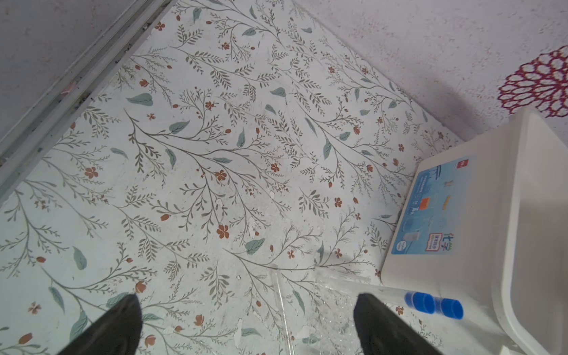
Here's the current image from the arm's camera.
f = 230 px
Prompt: I want to know how far the surface at (28, 306) is from the camera. [centimeters] Round it.
Response: 20 cm

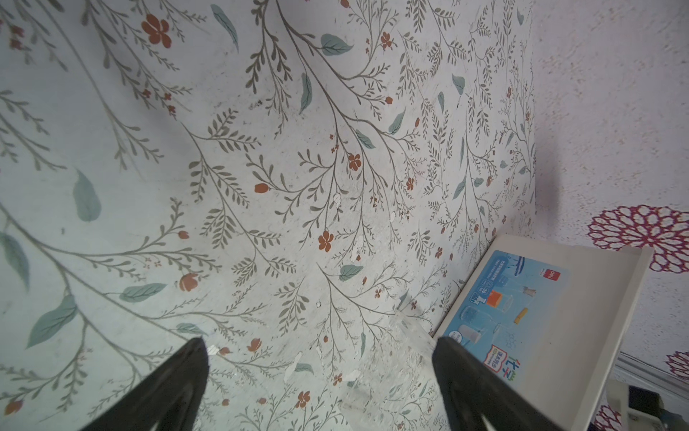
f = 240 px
Prompt: I want to know how far the surface at (42, 108) is from the camera. [centimeters] Round it.
Response: 12 cm

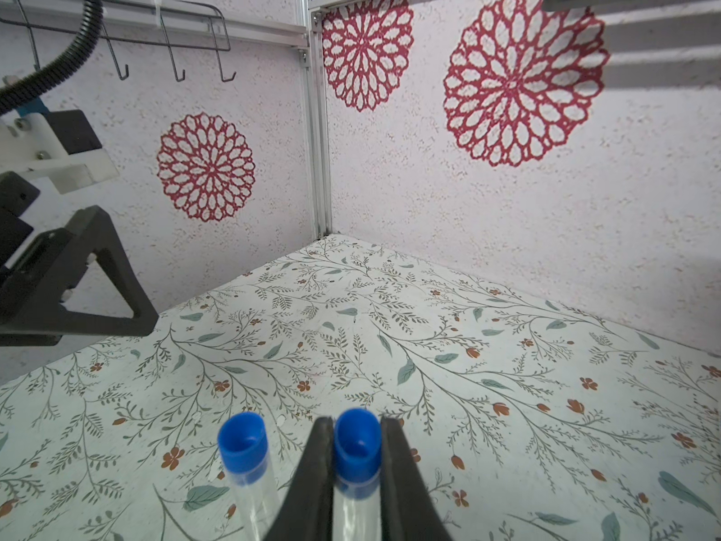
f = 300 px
Prompt: I want to know how far the surface at (492, 413) is from the camera. [centimeters] Round it.
Response: 30 cm

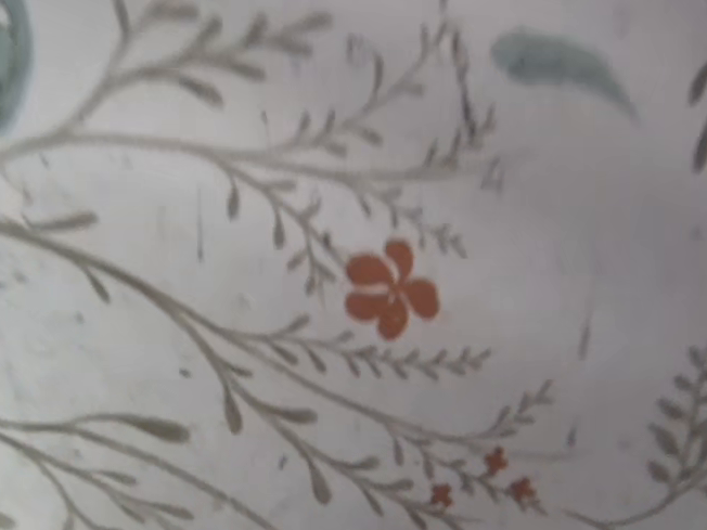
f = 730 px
Prompt: I want to know how far the surface at (72, 126) is from the camera. [centimeters] Round it.
Response: 10 cm

